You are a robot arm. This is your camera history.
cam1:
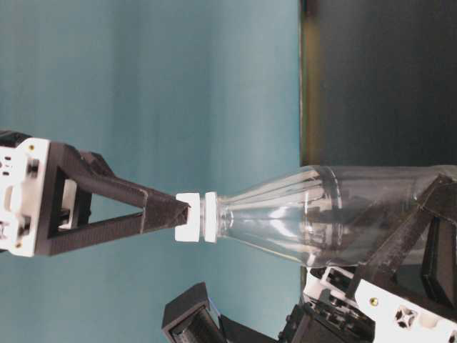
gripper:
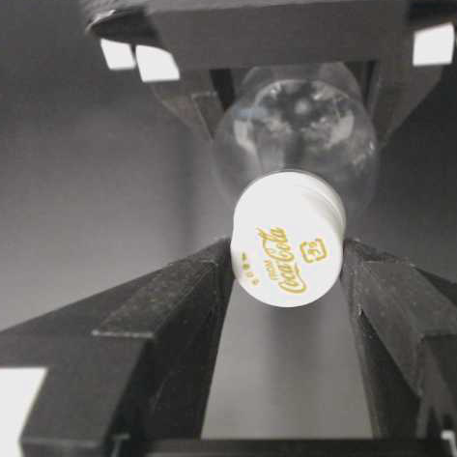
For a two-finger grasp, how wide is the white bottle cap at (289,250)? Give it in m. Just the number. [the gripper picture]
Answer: 0.03
